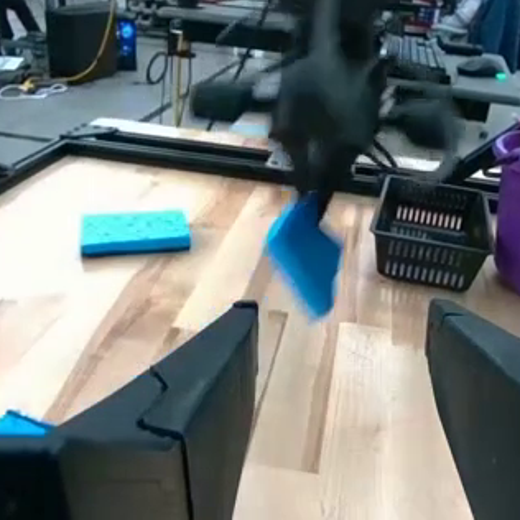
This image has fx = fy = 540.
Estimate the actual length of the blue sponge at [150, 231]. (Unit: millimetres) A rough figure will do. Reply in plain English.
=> Around 105 mm long.
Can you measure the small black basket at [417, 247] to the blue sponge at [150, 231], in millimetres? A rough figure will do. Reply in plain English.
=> About 259 mm apart.
